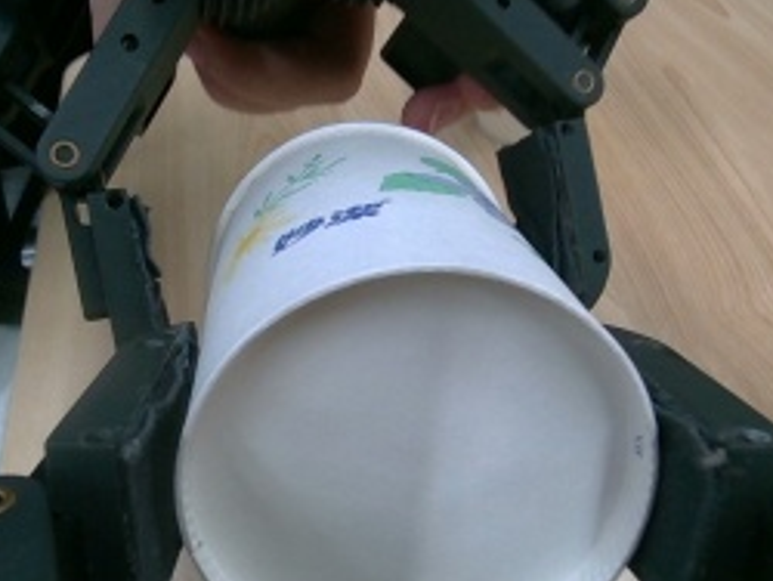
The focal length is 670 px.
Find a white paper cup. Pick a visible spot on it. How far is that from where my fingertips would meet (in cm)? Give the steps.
Where the fingertips would meet: pixel (385, 375), depth ≈ 11.2 cm
White paper cup: pixel (418, 452), depth ≈ 7.8 cm
Ahead = object depth - fingertip depth = 7.8 - 11.2 = -3.4 cm
Right of the fingertips ≈ 0.1 cm
Down from the fingertips ≈ 0.7 cm
Distance = √(ahead² + right² + down²) = √((-3.4)² + 0.1² + 0.7²) = 3.5 cm
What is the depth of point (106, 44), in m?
0.13
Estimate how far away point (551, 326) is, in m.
0.07
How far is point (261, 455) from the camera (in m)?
0.08
